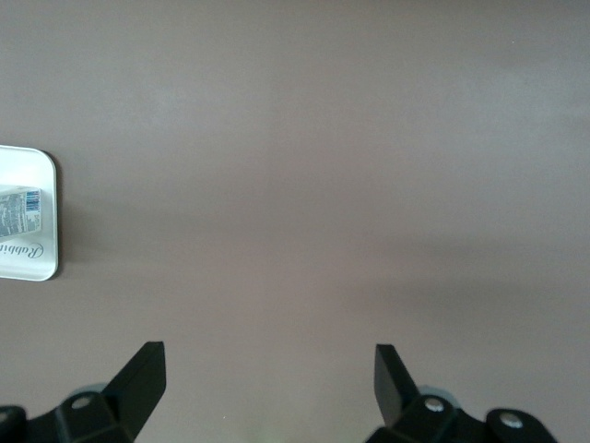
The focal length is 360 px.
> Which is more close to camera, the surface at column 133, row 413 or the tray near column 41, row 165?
The surface at column 133, row 413
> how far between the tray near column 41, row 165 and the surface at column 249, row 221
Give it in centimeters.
Roughly 34.2 centimeters
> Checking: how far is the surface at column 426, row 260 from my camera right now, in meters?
Roughly 0.583 meters
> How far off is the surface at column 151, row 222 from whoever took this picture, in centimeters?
Roughly 58.3 centimeters
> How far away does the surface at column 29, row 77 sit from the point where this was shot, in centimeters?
Roughly 54.4 centimeters
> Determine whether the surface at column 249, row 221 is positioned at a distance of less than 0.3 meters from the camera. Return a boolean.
False
